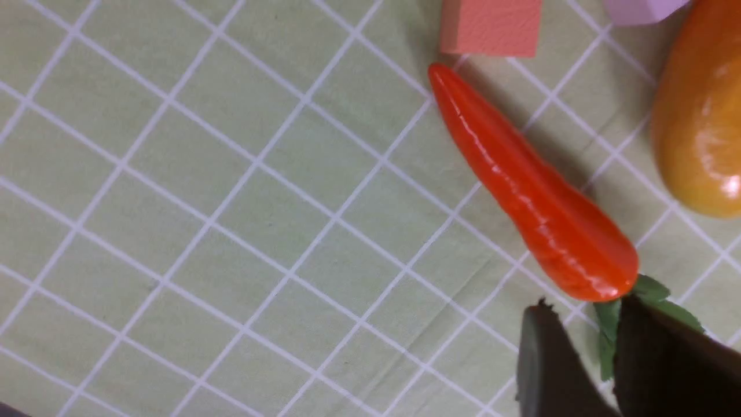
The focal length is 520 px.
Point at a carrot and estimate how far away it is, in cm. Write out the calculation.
Pixel: (533, 191)
Edges: (438, 106), (625, 294)
Apparent size = sqrt((625 - 438)^2 + (294 - 106)^2) = 265 px
Physical size ≈ 12.8 cm
Depth = focal length * physical size / apparent size = 520 * 12.8 / 265 = 25.1 cm
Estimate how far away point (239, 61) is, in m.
0.250
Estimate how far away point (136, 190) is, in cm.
25.7
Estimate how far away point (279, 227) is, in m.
0.271
